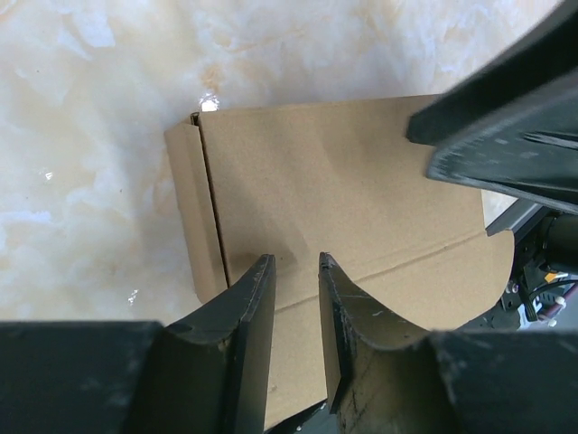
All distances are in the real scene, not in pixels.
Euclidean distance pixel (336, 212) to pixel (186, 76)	10.3 cm
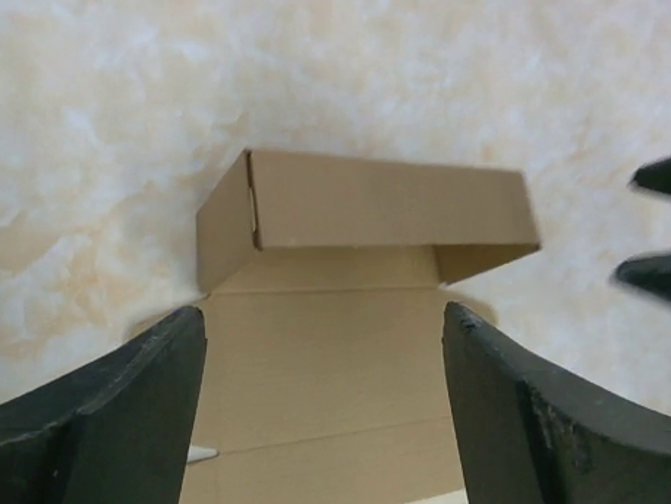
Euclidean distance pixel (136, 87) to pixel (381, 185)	16.5 cm
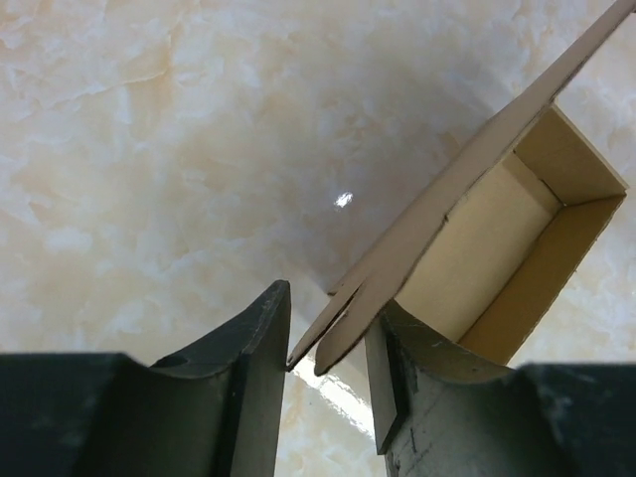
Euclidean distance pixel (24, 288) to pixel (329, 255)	18.0 cm
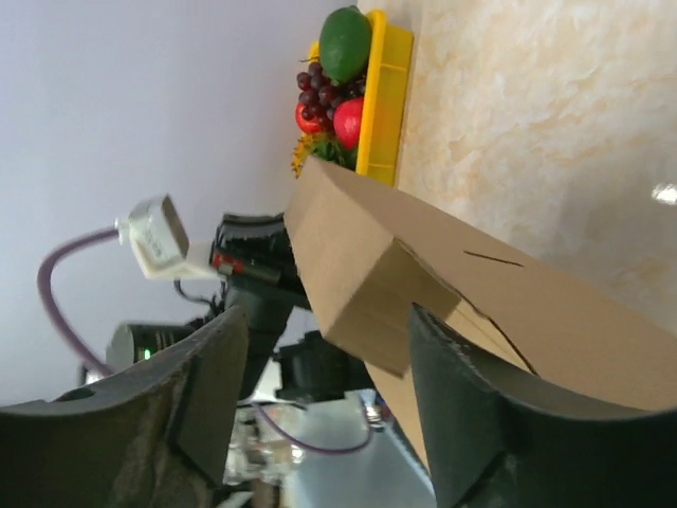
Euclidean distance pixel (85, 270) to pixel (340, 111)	49.9 cm
